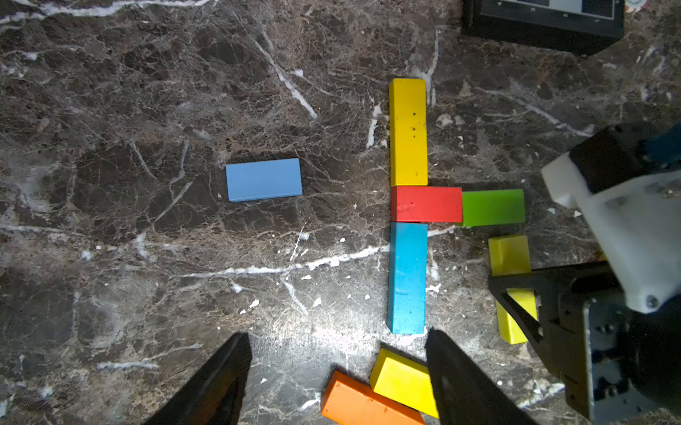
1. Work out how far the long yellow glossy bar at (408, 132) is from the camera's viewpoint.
Depth: 8.3 inches.
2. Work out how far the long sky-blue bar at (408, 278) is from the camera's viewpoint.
Depth: 8.1 inches.
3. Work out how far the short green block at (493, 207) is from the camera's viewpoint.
Depth: 8.4 inches.
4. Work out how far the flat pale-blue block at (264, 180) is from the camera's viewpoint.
Depth: 7.8 inches.
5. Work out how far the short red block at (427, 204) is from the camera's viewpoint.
Depth: 8.2 inches.
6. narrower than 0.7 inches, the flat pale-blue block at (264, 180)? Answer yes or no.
No
